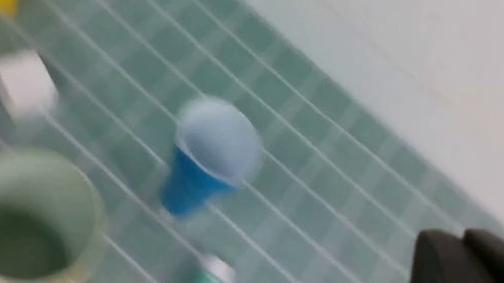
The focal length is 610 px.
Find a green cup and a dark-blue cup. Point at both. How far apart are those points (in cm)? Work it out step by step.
Green cup: at (28, 213), depth ≈ 43.4 cm
Dark-blue cup: at (216, 155), depth ≈ 41.2 cm
Gap in the image plane ≈ 13.9 cm
Depth gap = 43.4 − 41.2 = 2.2 cm
Distance = √(gap in the image plane² + depth gap²) = √(13.9² + 2.2²) = 14.1 cm
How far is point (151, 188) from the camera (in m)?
0.503
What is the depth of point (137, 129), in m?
0.525
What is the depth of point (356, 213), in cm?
56.4
